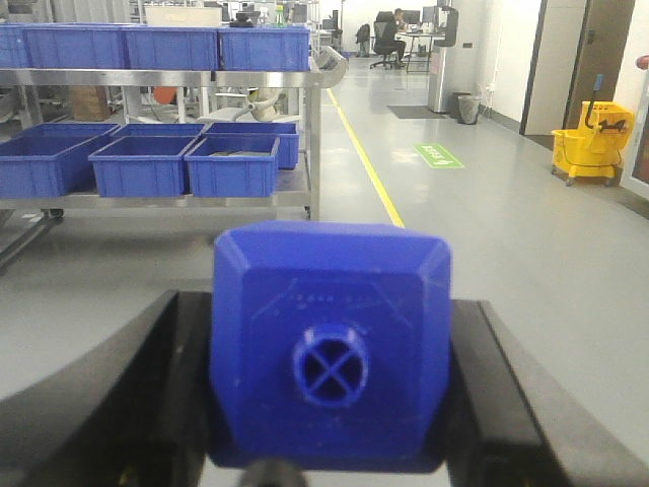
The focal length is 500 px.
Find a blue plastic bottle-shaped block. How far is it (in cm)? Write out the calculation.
Pixel: (332, 319)
Edges: (213, 337), (449, 346)
Size in the image = √((449 - 213)² + (346 - 337)²) = 236 px
Physical size ≈ 4.3 cm
Distance from the camera = focal length · physical size / size in the image = 500 · 4.3 / 236 = 9.1 cm
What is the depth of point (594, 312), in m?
1.99
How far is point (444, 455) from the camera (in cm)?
9.2
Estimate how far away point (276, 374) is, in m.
0.09
